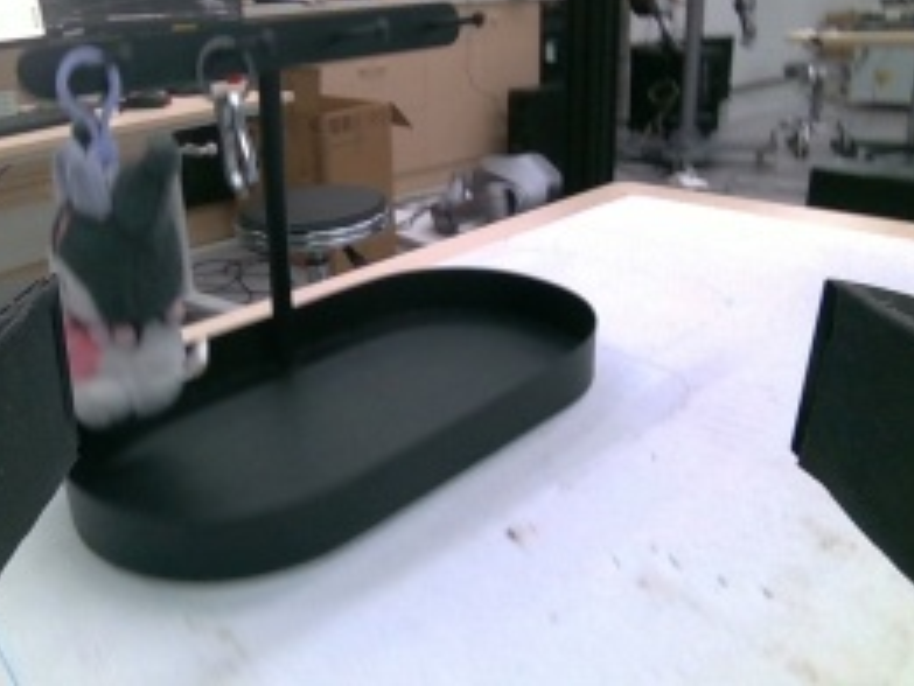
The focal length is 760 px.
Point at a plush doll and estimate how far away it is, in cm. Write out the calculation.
Pixel: (117, 260)
Endpoints: (92, 51), (142, 416)
Apparent size = sqrt((142 - 92)**2 + (416 - 51)**2) = 368 px
True size ~ 15.9 cm
Depth = focal length * true size / apparent size = 760 * 15.9 / 368 = 32.8 cm
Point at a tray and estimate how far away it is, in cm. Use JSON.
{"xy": [358, 397], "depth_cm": 40.5}
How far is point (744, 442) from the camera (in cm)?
34.7
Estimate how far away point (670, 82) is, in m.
3.76
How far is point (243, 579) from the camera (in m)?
0.28
